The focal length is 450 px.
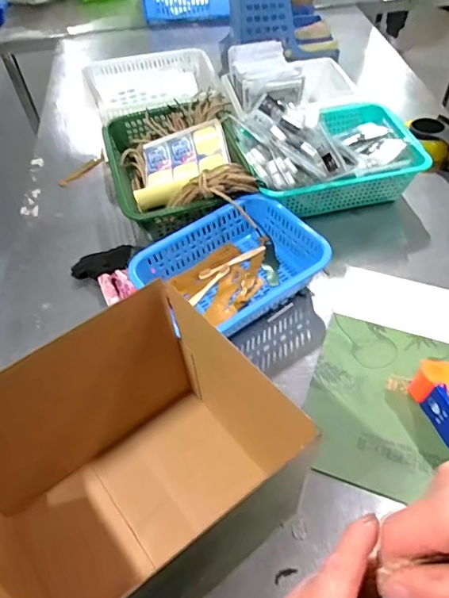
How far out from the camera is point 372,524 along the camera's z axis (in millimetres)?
248

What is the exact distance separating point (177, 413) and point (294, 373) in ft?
0.649

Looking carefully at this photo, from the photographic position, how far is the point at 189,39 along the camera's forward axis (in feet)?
4.909

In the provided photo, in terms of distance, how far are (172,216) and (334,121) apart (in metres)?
0.441

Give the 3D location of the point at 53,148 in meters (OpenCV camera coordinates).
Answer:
(-0.470, -0.413, 1.236)

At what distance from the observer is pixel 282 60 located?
1027 mm

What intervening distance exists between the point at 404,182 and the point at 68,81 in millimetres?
1009

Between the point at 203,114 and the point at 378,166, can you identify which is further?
the point at 203,114

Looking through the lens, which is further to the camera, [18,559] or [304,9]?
[304,9]

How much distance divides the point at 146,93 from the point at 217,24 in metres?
0.473

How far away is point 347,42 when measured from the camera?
1.451 meters

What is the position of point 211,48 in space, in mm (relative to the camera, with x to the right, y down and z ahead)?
(-42, -795, 1428)

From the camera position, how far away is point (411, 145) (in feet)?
3.028

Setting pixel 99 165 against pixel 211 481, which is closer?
pixel 211 481

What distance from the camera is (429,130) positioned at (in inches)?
40.22

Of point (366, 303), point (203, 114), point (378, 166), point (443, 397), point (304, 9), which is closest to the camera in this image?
point (443, 397)

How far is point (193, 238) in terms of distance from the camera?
85.3 centimetres

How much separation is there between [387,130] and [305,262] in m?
0.382

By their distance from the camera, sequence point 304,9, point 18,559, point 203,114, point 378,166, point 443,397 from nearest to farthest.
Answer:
point 18,559 < point 443,397 < point 378,166 < point 203,114 < point 304,9

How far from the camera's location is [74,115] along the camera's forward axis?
125.2cm

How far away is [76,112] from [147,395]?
93.3cm

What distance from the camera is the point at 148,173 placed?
1053 millimetres

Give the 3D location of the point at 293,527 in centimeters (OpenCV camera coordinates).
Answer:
(9.0, 29.9, 58.9)
